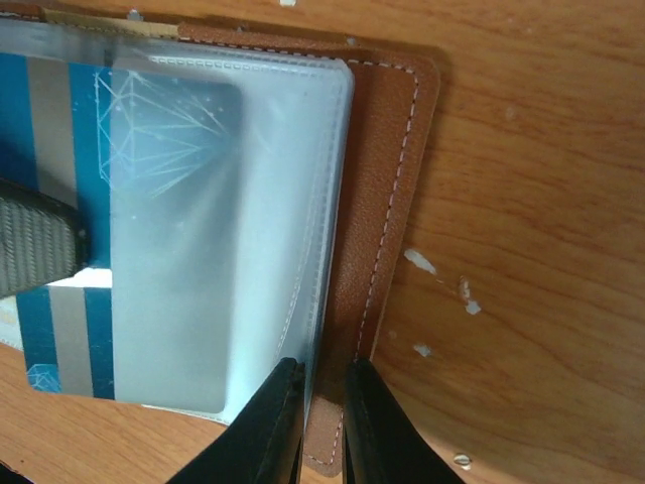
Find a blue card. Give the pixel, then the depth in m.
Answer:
[60, 130], 0.090 m

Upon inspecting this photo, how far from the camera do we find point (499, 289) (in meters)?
0.08

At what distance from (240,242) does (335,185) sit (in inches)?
1.02

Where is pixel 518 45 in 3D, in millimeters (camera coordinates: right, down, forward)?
(35, -35, 70)

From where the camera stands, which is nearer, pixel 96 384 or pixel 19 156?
pixel 19 156

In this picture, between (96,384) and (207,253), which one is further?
(96,384)

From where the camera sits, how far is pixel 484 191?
0.257ft

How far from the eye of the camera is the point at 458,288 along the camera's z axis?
8.5cm

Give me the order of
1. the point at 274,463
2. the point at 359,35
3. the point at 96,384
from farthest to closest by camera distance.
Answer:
the point at 96,384
the point at 359,35
the point at 274,463

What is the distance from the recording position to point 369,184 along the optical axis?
83 millimetres

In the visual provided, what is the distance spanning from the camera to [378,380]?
7.7 centimetres

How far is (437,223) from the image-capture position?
8.3cm

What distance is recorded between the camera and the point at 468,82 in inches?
2.94

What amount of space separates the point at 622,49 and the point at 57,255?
118 mm

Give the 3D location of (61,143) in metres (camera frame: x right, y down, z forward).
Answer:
(-0.061, -0.022, 0.091)

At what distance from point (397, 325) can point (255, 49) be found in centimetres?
6.7

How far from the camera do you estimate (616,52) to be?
66 millimetres

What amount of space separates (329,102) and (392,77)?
13 mm
